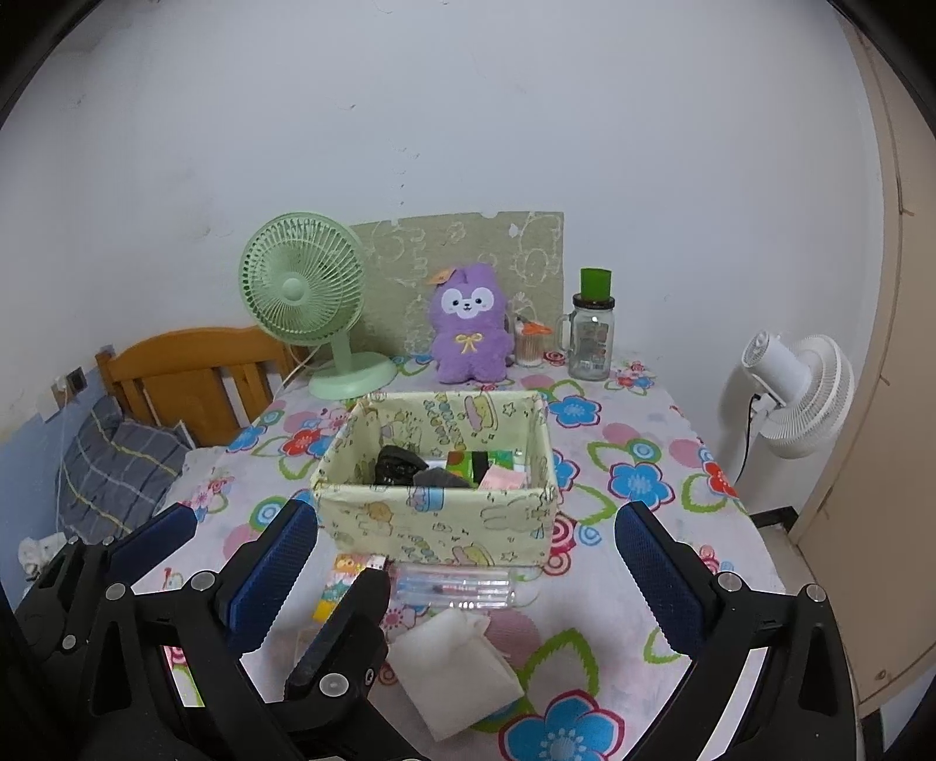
Tap the green lid near [596, 281] on its right side, camera view. Does the green lid near [596, 281] end up farther or closer, relative to the green desk fan near [300, 265]?
Closer.
Seen from the reverse side of a transparent slide of this photo, which side of the green desk fan near [300, 265] is the green lid near [596, 281] on: right or left?
Left.
